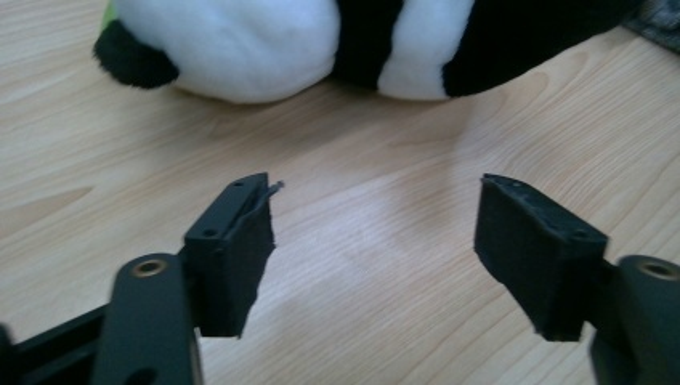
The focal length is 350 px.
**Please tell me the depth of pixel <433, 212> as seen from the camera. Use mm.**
190

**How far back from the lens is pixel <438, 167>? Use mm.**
204

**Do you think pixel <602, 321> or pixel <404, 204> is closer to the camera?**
pixel <602, 321>

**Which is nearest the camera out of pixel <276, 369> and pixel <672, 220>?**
pixel <276, 369>

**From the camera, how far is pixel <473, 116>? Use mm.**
226

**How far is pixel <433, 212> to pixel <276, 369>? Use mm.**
110

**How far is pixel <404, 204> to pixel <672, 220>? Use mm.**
164

